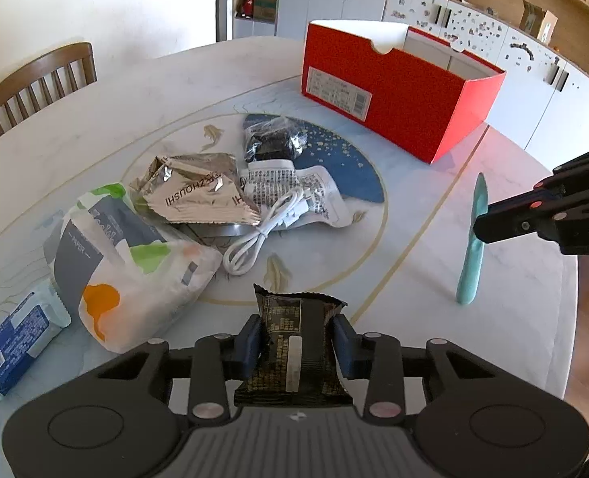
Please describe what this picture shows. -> A black gripper is positioned around a dark packet on a table that also holds assorted packets, a white cable and an open red box, while another black gripper is visible near a teal object at the right.
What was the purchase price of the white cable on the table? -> Cannot be determined from the photo.
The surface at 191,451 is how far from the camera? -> 0.044 m or so.
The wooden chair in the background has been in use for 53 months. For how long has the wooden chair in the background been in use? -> The wooden chair has been in use for 53 months.
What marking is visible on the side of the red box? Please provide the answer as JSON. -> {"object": "red box", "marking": "pale label with printed text and a barcode"}
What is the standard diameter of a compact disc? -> 12 centimetres.
